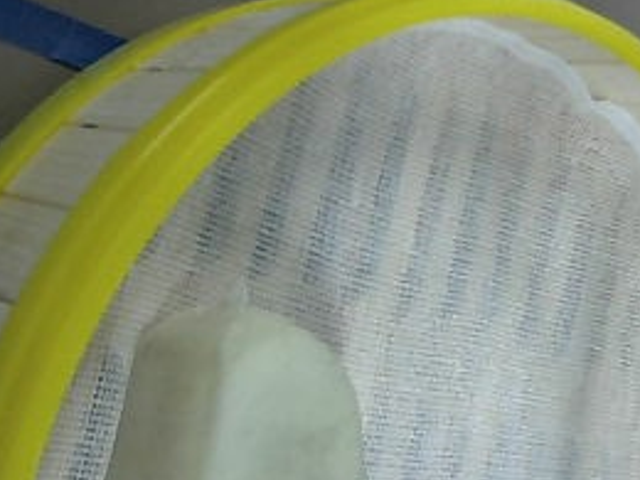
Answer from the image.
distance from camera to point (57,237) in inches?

Roughly 6.8 in

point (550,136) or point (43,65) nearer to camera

Point (43,65)

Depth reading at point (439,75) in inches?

Roughly 10.4 in

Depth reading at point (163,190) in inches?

Roughly 6.9 in

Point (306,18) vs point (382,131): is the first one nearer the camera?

Yep

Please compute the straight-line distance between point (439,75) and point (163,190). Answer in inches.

Roughly 4.3 in

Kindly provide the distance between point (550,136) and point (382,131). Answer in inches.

Roughly 2.0 in

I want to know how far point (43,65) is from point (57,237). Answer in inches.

Roughly 2.8 in

